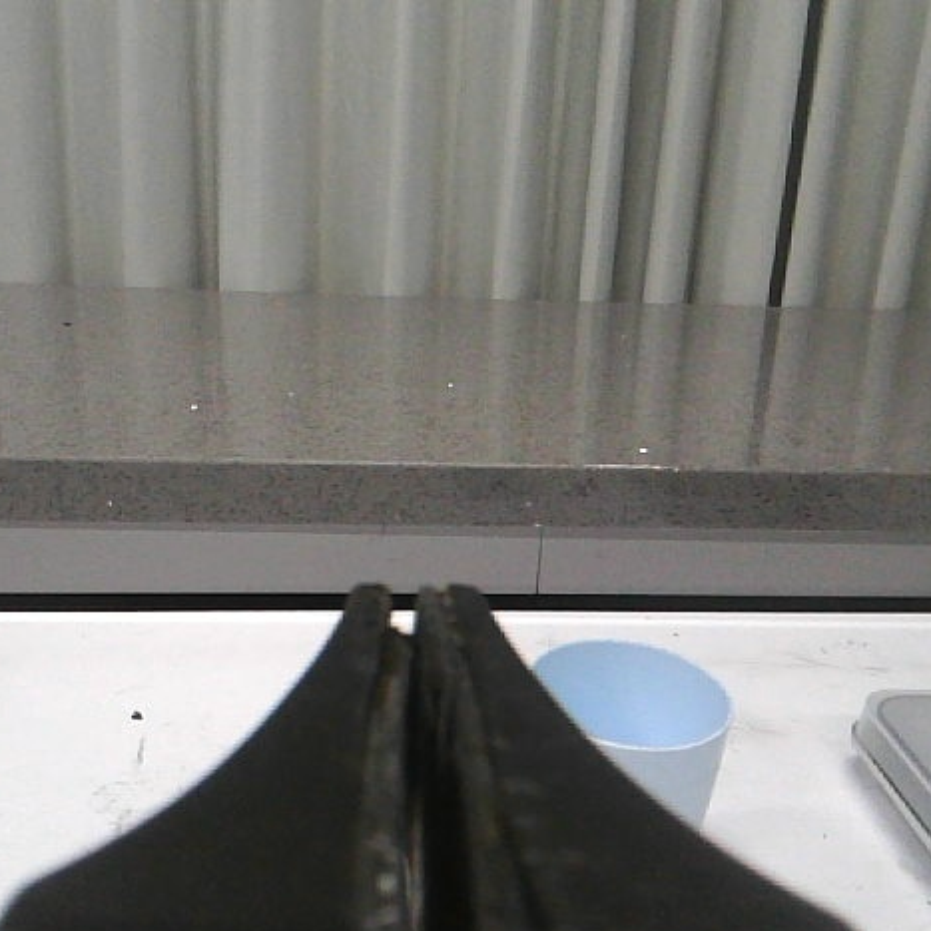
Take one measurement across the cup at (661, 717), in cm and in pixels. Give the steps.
Physical size ≈ 7.6 cm
Edge pixels: (578, 642), (719, 769)
Apparent size = √((719 − 578)² + (769 − 642)²) = 190 px
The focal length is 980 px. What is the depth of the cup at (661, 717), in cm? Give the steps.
Depth = focal length × physical size / apparent size = 980 × 7.6 / 190 = 39.2 cm
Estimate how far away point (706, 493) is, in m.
0.590
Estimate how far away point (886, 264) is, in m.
1.201
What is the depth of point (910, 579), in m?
0.618
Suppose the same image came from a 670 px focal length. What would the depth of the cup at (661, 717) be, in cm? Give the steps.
Depth = focal length × physical size / apparent size = 670 × 7.6 / 190 = 26.8 cm
